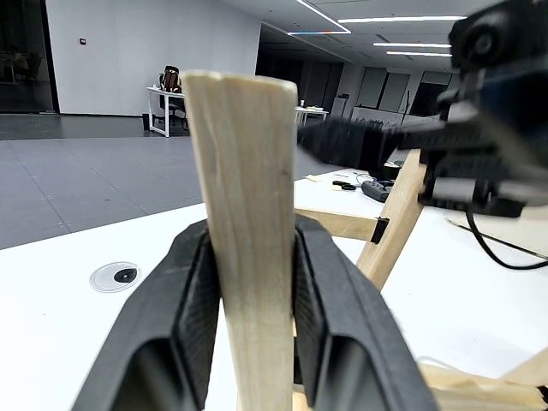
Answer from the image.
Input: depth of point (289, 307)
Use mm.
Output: 79 millimeters
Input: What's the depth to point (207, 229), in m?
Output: 0.077 meters
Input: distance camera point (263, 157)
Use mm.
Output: 64 millimeters
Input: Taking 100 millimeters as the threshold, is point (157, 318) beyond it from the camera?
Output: no
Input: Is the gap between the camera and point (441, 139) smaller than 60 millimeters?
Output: no
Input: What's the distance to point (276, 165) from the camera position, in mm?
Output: 65 millimeters
